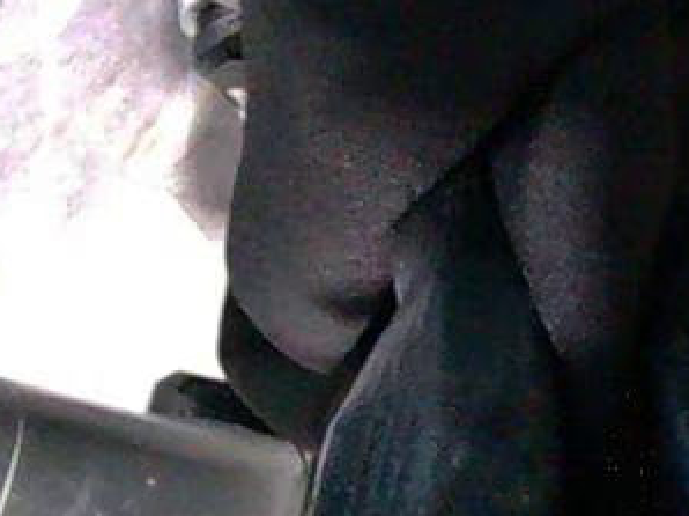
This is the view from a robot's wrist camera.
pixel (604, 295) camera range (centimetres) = 6
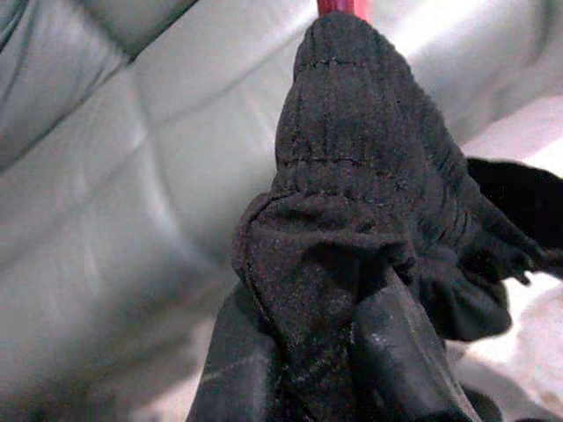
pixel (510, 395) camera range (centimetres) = 55
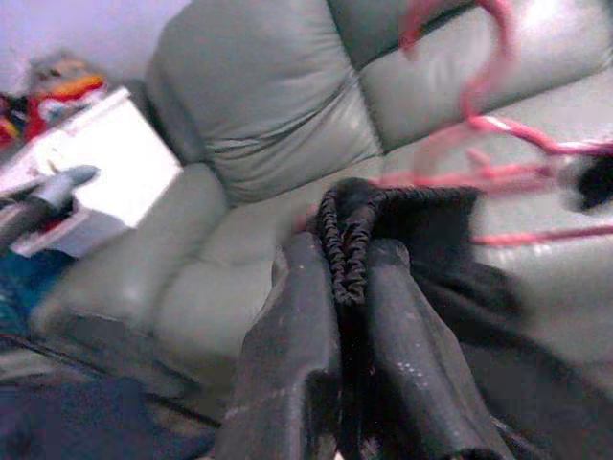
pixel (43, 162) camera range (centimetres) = 83
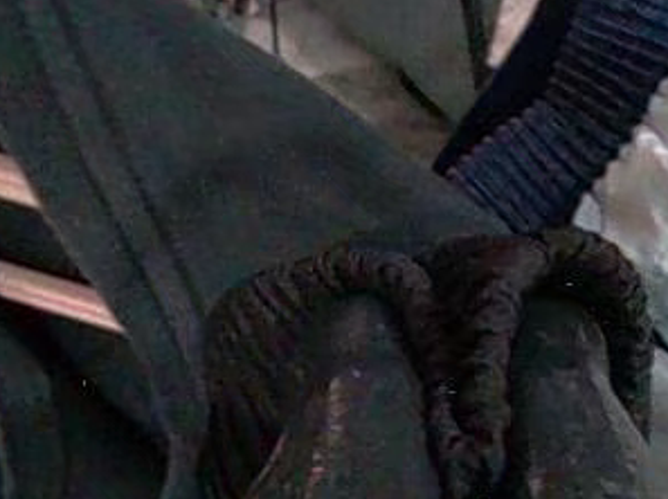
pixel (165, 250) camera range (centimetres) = 17
